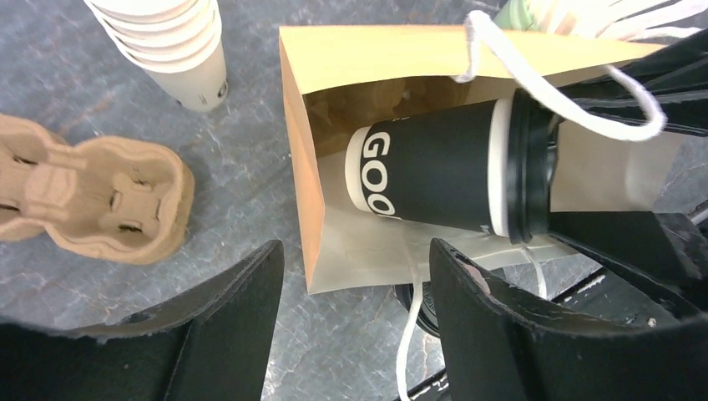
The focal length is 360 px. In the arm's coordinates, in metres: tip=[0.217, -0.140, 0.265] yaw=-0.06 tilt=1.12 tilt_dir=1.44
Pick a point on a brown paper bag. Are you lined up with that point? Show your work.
Brown paper bag: pixel (362, 248)
Going straight down, the gripper lands at: (336, 260)
Error right in the image ~ 0.018 m
Error up in the image ~ 0.008 m
Image right, in the arm's axes = (cos(yaw), sin(yaw)) = (cos(-0.06), sin(-0.06)) = (0.998, -0.060)
Image up, in the arm's axes = (-sin(yaw), cos(yaw)) = (0.060, 0.998)
Move = error right * image right + error up * image up = 0.018 * (0.998, -0.060) + 0.008 * (0.060, 0.998) = (0.018, 0.007) m
Target = tip + move = (0.217, -0.140) + (0.018, 0.007) = (0.235, -0.133) m
Length of the move = sqrt(0.018**2 + 0.007**2) = 0.019 m
Lined up (within 0.02 m)? 0.019 < 0.02, so yes
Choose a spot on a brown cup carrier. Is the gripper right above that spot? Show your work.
Brown cup carrier: pixel (102, 191)
Going straight down, the gripper lands at: (336, 260)
Error right in the image ~ -0.209 m
Error up in the image ~ 0.071 m
Image right, in the arm's axes = (cos(yaw), sin(yaw)) = (cos(-0.06), sin(-0.06)) = (0.998, -0.060)
Image up, in the arm's axes = (-sin(yaw), cos(yaw)) = (0.060, 0.998)
Move = error right * image right + error up * image up = -0.209 * (0.998, -0.060) + 0.071 * (0.060, 0.998) = (-0.204, 0.083) m
Target = tip + move = (0.217, -0.140) + (-0.204, 0.083) = (0.013, -0.057) m
Length of the move = sqrt((-0.204)**2 + 0.083**2) = 0.220 m
Lined up (within 0.02 m)? 0.220 >= 0.02, so no
